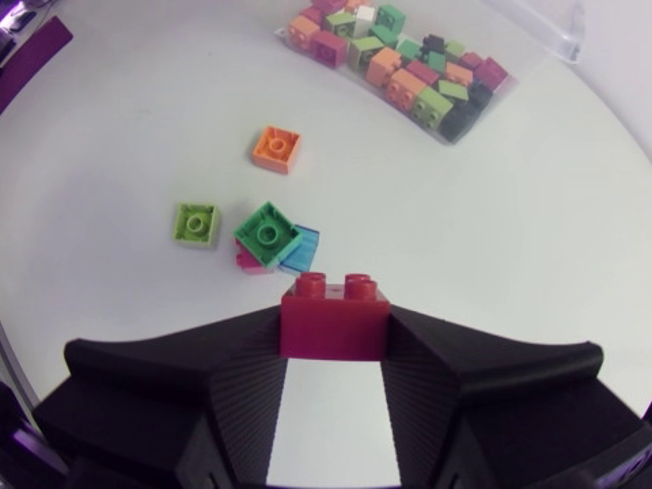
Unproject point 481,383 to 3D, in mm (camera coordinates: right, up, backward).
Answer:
(22, -21, -38)

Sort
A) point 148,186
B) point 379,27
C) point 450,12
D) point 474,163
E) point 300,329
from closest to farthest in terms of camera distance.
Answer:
1. point 300,329
2. point 450,12
3. point 379,27
4. point 148,186
5. point 474,163

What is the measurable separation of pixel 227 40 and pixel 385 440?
452 millimetres

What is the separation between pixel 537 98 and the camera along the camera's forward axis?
32.0 centimetres

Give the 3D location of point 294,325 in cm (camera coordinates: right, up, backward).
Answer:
(-0.9, -2.3, -8.5)

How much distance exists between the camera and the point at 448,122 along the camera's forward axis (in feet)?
0.83

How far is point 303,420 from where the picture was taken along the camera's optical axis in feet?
0.69

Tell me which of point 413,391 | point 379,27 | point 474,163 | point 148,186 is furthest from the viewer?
point 474,163

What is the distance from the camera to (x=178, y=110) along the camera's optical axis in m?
0.27

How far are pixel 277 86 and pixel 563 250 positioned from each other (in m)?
0.35

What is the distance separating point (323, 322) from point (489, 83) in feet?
0.69

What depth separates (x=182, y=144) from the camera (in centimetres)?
26.4

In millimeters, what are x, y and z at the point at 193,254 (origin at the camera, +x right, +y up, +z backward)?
(-109, -9, -238)

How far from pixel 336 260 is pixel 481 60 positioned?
18.9 cm

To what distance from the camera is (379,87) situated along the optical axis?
27.5 centimetres

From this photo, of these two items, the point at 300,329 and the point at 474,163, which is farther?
the point at 474,163

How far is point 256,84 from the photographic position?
287 mm

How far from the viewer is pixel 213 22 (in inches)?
12.43

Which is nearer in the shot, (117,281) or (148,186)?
(117,281)

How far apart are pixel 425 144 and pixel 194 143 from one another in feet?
0.73

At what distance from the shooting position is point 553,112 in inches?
12.48

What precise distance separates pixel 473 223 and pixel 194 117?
11.41 inches

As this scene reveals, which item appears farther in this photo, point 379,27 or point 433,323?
point 379,27
